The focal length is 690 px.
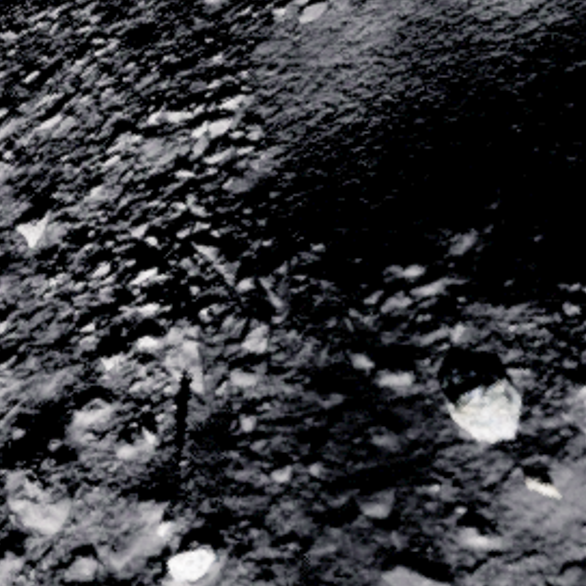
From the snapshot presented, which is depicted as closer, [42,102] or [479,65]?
[479,65]

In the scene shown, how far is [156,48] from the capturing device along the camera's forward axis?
1.13 metres

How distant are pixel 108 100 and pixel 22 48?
1.14 feet

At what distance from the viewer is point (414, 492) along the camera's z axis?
65 cm

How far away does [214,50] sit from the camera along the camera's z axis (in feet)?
3.49

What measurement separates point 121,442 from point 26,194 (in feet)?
1.68

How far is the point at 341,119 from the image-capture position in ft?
2.94

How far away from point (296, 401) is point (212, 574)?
193 mm

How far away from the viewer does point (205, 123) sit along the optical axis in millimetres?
1002

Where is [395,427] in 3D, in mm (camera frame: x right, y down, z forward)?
(96, 129, 687)

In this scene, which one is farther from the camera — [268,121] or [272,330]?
[268,121]

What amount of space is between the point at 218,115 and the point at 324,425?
1.65 feet

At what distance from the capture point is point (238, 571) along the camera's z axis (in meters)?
0.70

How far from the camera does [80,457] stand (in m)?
0.86

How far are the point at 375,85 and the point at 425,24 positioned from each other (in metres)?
0.10

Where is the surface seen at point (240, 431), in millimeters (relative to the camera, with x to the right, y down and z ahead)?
(-61, 153, 771)

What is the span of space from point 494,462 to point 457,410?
86 mm

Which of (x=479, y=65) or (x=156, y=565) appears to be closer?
(x=156, y=565)

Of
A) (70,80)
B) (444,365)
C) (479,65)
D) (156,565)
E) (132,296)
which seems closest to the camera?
(444,365)

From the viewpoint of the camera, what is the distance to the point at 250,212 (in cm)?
89

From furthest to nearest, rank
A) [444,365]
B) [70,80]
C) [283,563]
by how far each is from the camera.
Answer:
1. [70,80]
2. [283,563]
3. [444,365]

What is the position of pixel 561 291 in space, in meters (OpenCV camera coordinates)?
(0.25, 0.00, 0.66)

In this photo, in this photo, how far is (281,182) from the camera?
2.93ft
